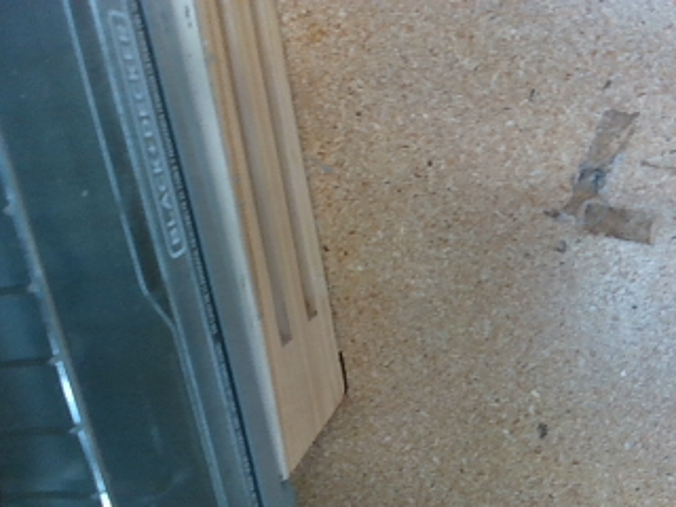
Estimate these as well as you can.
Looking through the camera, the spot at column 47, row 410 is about 0.16 m away.
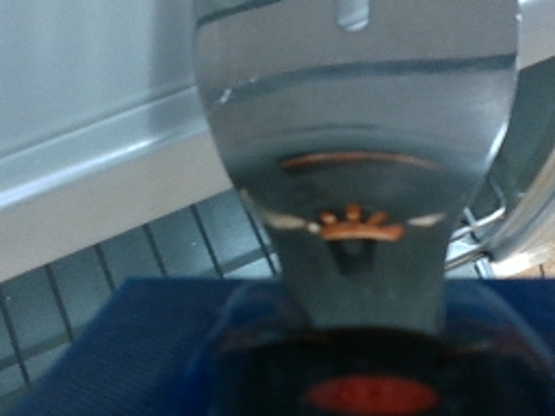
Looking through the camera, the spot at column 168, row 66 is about 0.13 m away.
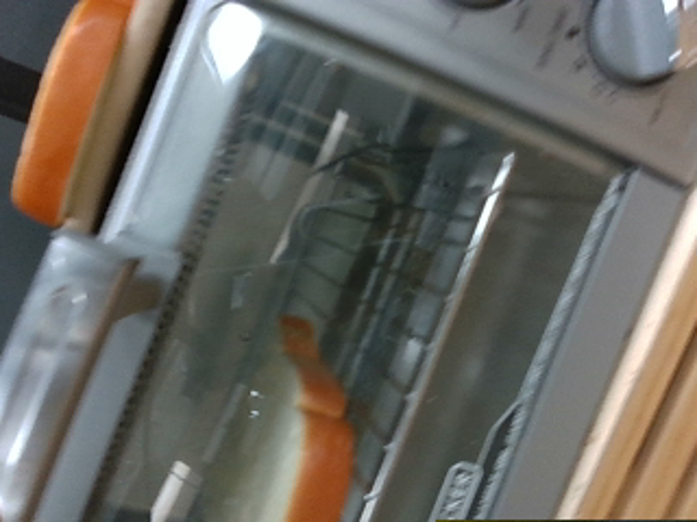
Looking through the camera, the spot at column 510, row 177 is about 0.23 m away.
